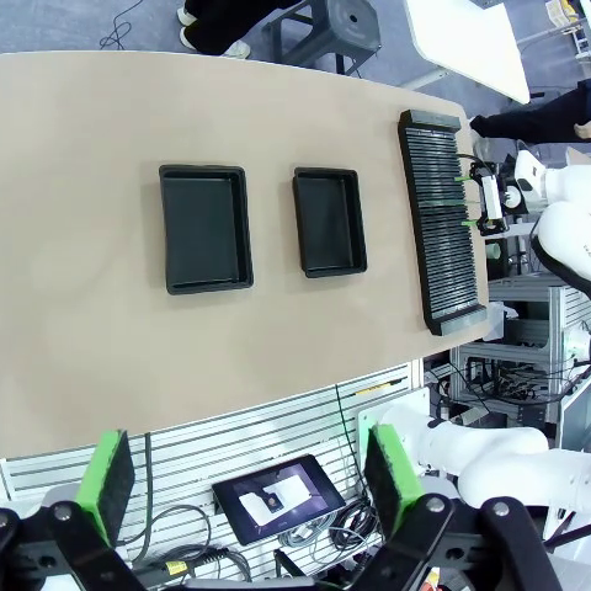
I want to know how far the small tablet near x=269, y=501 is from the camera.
83.3 cm

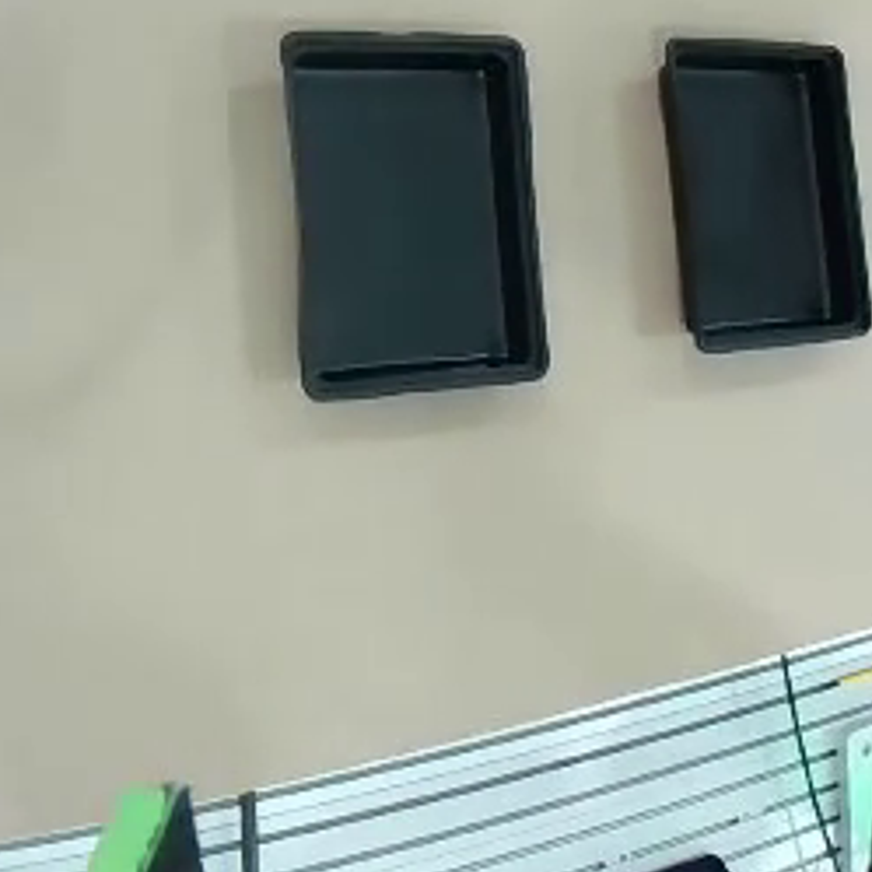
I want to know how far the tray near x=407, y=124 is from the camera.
67.9 cm

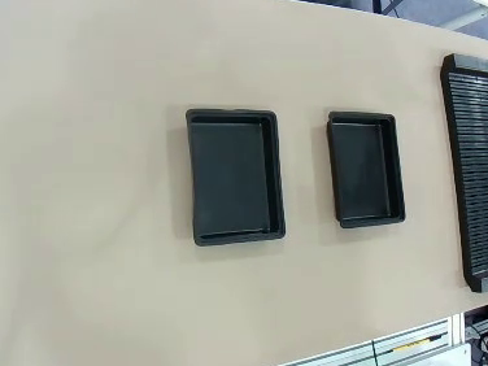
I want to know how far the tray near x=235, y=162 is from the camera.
68.1 cm

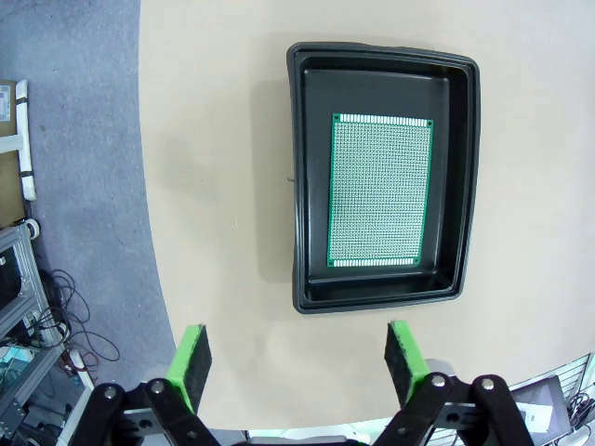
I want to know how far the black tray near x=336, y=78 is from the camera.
22.3 cm

